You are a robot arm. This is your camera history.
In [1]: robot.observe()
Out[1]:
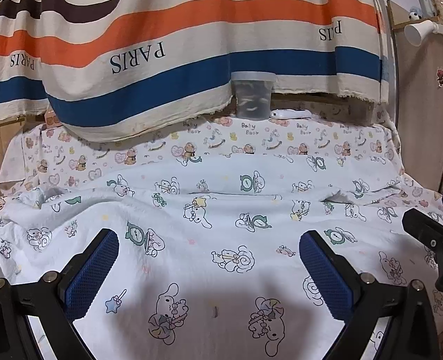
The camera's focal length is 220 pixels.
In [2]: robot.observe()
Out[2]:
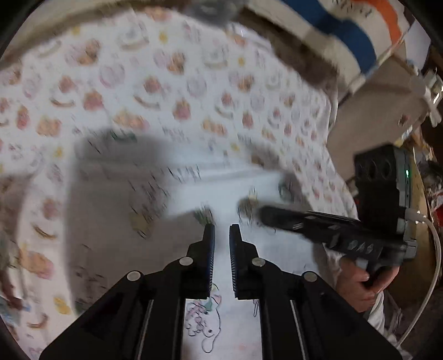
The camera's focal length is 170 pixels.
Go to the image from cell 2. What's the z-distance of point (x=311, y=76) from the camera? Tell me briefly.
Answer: Close to 34.4 centimeters.
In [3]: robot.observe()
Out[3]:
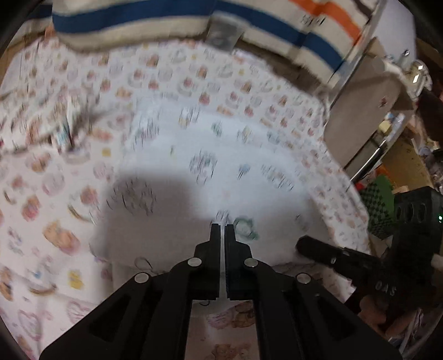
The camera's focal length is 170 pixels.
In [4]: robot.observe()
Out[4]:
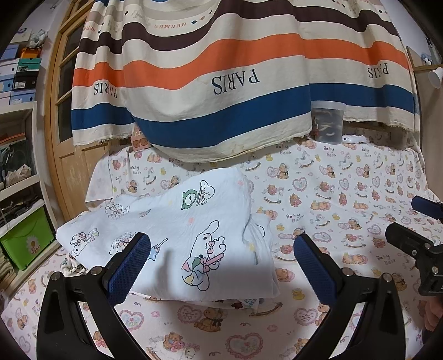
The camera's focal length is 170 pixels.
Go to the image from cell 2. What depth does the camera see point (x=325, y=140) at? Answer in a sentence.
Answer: I'd estimate 45.6 centimeters.
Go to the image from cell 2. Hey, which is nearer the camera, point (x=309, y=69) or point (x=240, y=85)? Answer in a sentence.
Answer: Point (x=240, y=85) is closest.
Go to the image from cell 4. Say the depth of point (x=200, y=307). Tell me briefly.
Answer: 16.1 centimeters from the camera.
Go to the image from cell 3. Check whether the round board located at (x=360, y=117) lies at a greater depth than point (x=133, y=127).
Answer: Yes.
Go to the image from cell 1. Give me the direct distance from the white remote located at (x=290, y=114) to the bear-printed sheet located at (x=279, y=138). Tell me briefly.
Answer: Estimated: 7.6 centimeters.
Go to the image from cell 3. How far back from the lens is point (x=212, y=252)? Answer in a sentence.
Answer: I'd say 9.0 centimeters.
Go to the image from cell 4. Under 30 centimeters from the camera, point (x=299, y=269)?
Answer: Yes.
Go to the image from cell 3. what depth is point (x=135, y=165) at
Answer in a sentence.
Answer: I'd say 16.6 centimeters.
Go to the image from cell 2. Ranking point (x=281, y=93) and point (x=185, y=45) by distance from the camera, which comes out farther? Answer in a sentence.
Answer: Point (x=281, y=93) is deeper.
